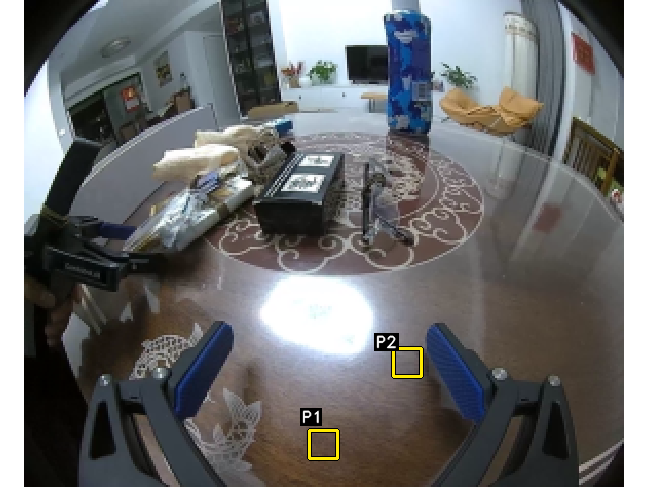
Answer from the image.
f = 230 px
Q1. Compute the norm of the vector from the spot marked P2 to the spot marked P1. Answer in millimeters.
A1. 69

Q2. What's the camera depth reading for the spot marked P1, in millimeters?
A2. 88

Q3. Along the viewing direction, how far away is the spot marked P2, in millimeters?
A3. 118

